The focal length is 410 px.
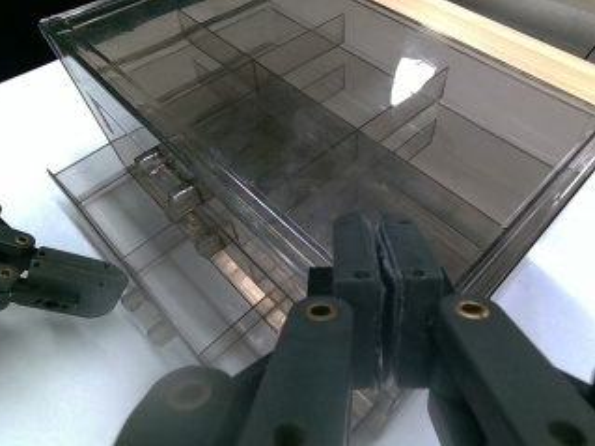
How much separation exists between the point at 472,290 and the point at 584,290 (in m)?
0.16

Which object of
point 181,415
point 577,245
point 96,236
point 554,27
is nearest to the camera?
point 181,415

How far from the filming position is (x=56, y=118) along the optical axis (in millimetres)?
329

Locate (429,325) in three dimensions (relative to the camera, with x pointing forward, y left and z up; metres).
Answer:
(0.076, -0.026, -0.020)

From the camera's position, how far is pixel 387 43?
210 mm

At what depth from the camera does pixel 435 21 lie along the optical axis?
38.5 cm

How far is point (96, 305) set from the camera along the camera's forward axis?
0.662 ft

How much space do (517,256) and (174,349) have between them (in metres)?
0.17

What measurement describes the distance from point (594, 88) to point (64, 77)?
45.2 cm

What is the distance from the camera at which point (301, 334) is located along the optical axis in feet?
0.21

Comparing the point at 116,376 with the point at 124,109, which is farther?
the point at 116,376

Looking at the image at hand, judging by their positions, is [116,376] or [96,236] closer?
[116,376]

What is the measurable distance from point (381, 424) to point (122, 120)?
0.18 meters

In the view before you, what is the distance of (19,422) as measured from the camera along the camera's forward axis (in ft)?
0.66

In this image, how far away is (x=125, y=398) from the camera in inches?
7.94

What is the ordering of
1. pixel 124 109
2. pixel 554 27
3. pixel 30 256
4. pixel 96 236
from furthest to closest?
pixel 554 27
pixel 96 236
pixel 30 256
pixel 124 109

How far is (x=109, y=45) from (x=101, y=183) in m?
0.10

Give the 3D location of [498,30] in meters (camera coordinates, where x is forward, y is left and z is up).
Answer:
(0.370, -0.193, 0.185)

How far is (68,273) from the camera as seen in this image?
0.633 feet

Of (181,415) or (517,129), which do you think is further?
(517,129)

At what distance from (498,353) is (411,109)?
0.539 feet

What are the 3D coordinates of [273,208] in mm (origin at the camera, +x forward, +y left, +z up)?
(127, 7, 5)

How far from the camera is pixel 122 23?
214 millimetres
